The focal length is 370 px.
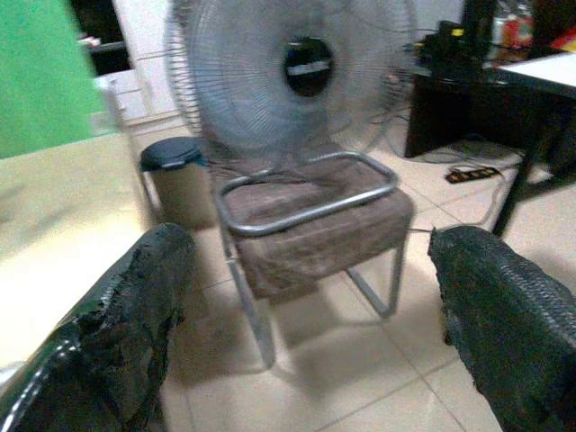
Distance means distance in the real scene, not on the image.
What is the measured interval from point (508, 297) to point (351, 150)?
86.9 cm

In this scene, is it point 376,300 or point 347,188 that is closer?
point 347,188

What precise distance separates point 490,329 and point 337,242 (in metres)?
0.669

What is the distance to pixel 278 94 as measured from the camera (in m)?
0.634

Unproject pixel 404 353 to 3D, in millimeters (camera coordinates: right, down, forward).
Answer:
(301, 363, 942)

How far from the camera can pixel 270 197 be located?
80.5 centimetres

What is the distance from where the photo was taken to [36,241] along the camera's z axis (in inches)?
12.82

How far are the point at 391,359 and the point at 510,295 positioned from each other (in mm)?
962

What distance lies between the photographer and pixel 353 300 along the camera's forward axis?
3.600ft

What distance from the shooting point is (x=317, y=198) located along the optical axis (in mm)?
789

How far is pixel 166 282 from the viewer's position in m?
0.081

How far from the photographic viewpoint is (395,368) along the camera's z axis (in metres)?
0.912

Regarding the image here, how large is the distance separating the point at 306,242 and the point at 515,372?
2.121ft

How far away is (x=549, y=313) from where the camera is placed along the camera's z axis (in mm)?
61

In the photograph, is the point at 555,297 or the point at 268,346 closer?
the point at 555,297

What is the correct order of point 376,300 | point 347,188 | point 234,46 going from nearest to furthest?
1. point 234,46
2. point 347,188
3. point 376,300

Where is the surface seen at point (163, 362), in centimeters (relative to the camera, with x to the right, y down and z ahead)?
(-2.7, 3.2, 7.8)
